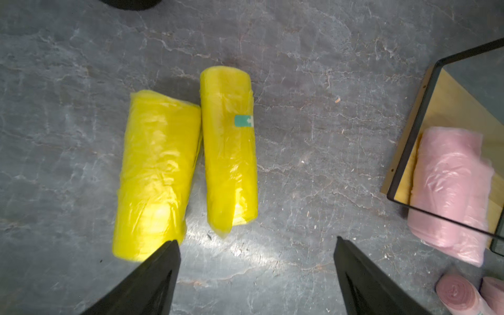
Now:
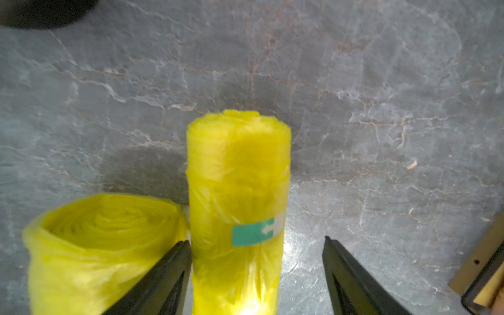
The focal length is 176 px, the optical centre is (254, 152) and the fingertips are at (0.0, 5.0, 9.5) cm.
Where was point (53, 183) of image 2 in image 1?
[125, 96]
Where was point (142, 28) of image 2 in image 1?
[183, 13]
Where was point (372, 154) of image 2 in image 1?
[312, 91]
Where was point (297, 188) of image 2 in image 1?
[270, 109]
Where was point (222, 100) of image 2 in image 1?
[224, 53]
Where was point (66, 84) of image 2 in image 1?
[140, 38]
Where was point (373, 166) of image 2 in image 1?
[314, 99]
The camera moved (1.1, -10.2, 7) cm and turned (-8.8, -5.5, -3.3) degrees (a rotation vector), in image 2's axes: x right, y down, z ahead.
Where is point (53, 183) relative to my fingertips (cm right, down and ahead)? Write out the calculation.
Match in image 1: (125, 96)
Lens distortion: small
Corrected for the turn = (125, 96) rotated by (8.8, 5.5, 3.3) degrees = (146, 62)
Parallax in y = 62 - 183 = -121 px
Pixels from centre = 62 - 152 = -90 px
Depth = (focal length * move down - pixels from centre * move ahead) / parallax = (176 * (-10.2) - (-90) * 7) / (-121) = (-1795.2 - (-630)) / (-121) = -1165.2 / (-121) = 9.6 cm
Right of the camera = (x - centre x) * depth / focal length = (53 - 254) * 9.6 / 176 = -11.0 cm
Down from the camera = (y - centre y) * depth / focal length = (183 - 152) * 9.6 / 176 = 1.7 cm
From the fingertips = (right, down, depth) - fingertips = (-11.0, 1.7, 9.6) - (0.0, 5.0, 9.5) = (-11.0, -3.3, 0.1) cm
Would closing now pinch that exact spot? no
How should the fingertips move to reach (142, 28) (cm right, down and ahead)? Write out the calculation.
Match in image 1: (183, 13)
Lens distortion: small, but non-square pixels can throw off triangulation
Depth: about 9.2 cm
Right of the camera: about -5.9 cm
Down from the camera: about -6.1 cm
From the fingertips = (right, down, depth) - fingertips = (-5.9, -6.1, 9.2) - (0.0, 5.0, 9.5) = (-5.9, -11.1, -0.3) cm
Would closing now pinch that exact spot? no
